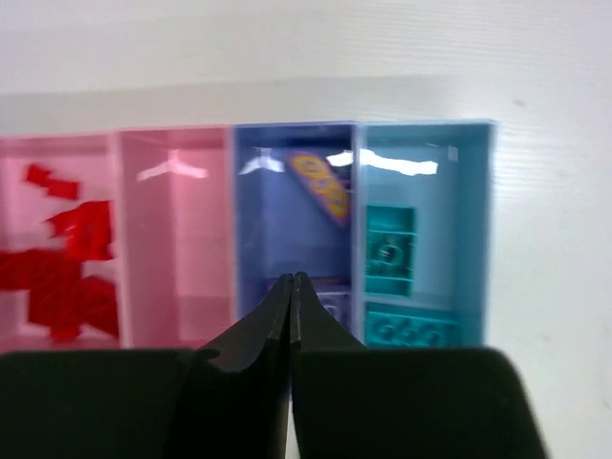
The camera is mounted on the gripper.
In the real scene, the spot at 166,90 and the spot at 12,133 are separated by 6 in, point to point.
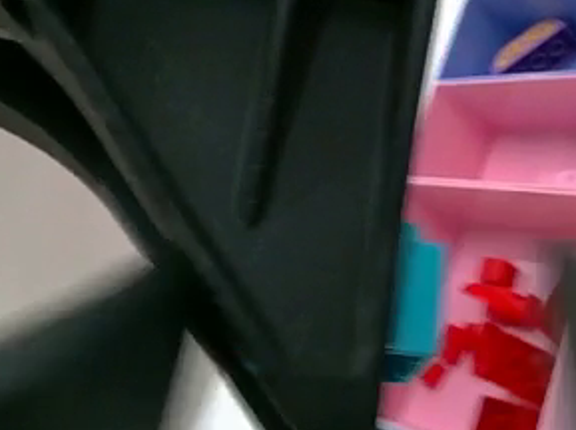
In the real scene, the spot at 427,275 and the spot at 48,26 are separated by 3 in, point to point.
